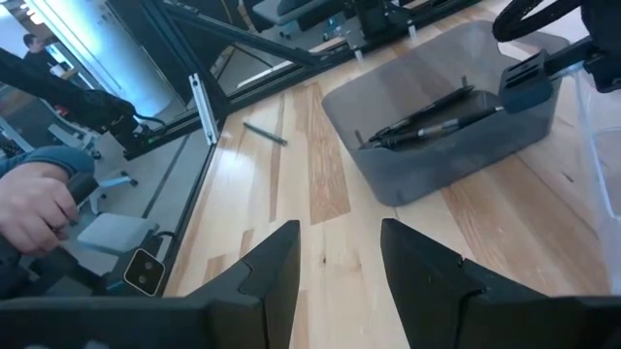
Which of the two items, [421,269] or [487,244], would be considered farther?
[487,244]

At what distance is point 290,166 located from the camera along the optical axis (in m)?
0.440

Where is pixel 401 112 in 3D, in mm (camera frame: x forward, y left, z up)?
(413, -118, 83)

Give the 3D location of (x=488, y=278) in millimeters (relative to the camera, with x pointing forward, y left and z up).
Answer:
(64, -36, -21)

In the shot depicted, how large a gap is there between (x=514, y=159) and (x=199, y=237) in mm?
367

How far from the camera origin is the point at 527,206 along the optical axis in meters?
0.250

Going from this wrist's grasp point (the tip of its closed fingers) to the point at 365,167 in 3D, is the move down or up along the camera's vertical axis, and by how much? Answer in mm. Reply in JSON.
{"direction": "up", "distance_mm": 26}

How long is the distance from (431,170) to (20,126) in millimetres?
3443

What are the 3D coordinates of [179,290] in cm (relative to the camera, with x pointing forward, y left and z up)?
(35.2, 14.9, -12.9)

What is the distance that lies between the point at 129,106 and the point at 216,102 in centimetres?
21.4

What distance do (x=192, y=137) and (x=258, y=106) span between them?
0.167 meters

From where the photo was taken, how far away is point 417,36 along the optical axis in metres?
0.577

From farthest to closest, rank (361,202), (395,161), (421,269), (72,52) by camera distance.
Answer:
1. (72,52)
2. (361,202)
3. (395,161)
4. (421,269)

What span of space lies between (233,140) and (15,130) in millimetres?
3043

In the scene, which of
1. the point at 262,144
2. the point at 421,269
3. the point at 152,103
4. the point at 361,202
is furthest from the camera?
the point at 152,103

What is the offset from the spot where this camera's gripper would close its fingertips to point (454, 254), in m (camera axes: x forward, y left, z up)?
(-0.032, -0.025, -0.001)

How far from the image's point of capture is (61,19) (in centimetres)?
321.4

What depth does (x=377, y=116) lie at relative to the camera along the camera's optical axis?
40.6cm

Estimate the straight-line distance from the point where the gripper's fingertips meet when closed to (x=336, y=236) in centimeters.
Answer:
20.9

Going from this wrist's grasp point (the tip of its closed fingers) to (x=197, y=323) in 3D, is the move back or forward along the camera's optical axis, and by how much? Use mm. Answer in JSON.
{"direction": "back", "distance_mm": 74}

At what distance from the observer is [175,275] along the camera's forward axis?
1.227 feet

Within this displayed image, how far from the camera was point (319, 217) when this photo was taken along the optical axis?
342mm

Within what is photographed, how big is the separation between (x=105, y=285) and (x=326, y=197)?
0.260 m

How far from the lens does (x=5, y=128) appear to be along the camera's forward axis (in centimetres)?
249.9

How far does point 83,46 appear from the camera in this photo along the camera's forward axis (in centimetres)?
336.1

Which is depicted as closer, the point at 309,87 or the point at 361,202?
the point at 361,202
